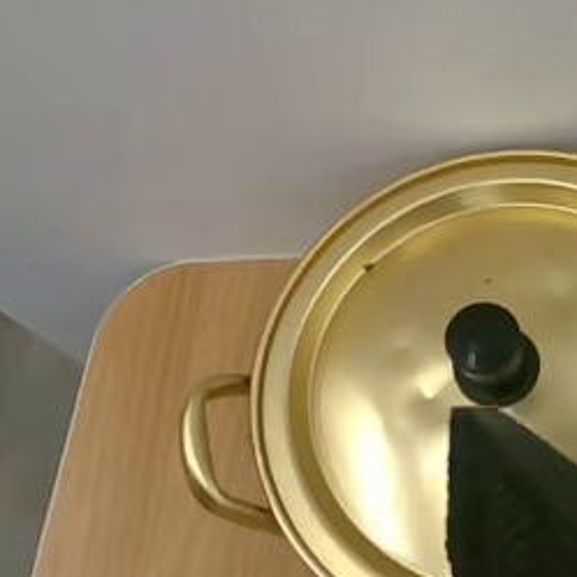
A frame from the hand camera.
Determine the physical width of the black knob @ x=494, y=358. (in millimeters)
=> About 24 millimeters.
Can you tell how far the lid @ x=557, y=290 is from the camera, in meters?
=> About 0.303 meters.
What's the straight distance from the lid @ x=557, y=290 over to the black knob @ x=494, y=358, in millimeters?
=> About 46 millimeters.
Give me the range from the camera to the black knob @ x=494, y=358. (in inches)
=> About 10.7 inches.
